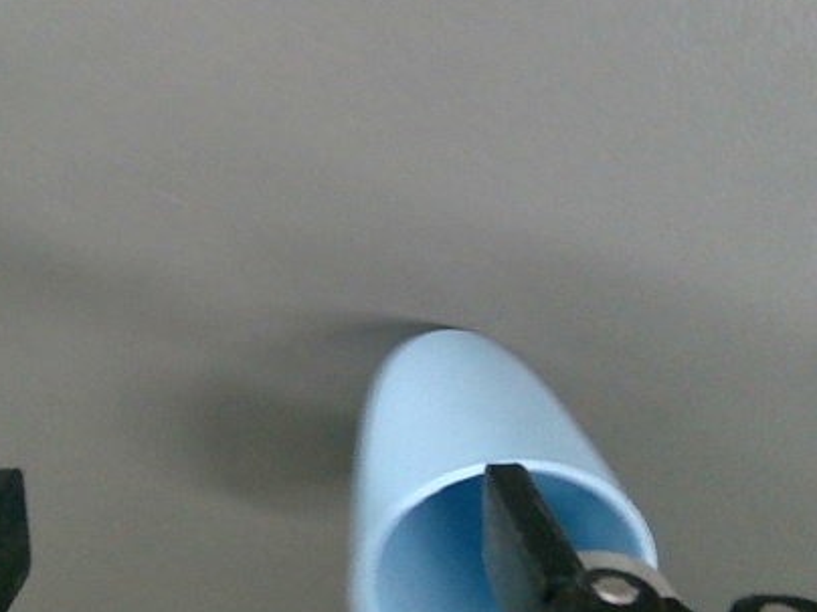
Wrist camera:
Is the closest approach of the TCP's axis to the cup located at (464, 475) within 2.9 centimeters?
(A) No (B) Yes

(A) No

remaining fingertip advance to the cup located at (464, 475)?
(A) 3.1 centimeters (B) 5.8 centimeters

(A) 3.1 centimeters

